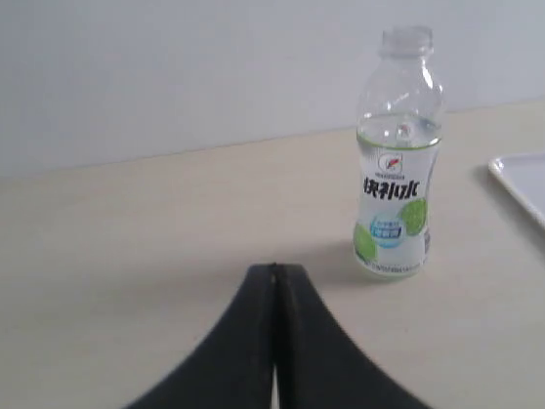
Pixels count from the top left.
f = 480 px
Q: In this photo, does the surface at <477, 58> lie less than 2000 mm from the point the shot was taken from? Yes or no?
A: Yes
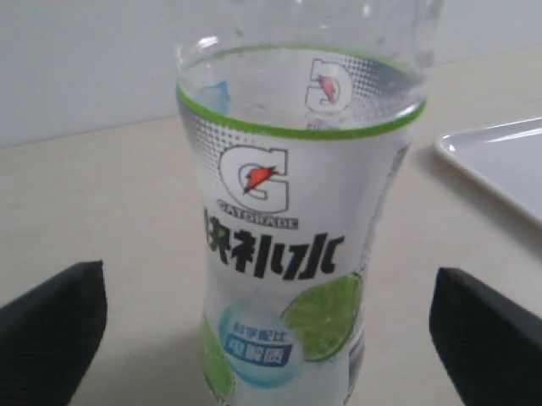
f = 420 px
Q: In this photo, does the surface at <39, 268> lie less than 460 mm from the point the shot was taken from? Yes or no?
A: Yes
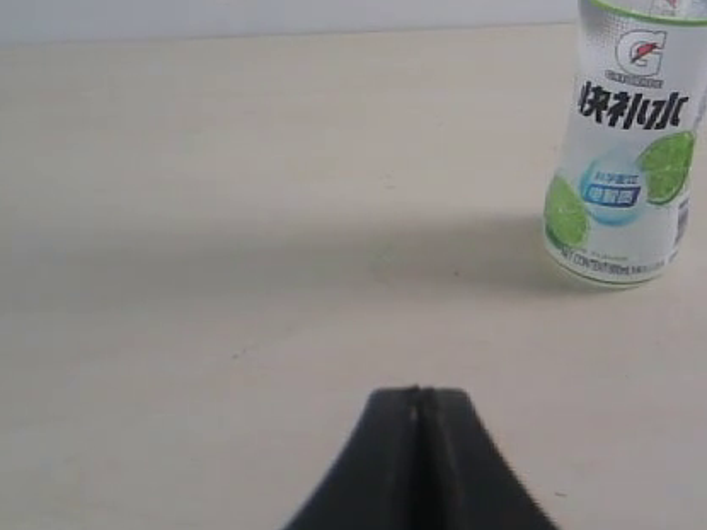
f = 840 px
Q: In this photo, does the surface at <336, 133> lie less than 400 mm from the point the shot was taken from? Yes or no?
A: No
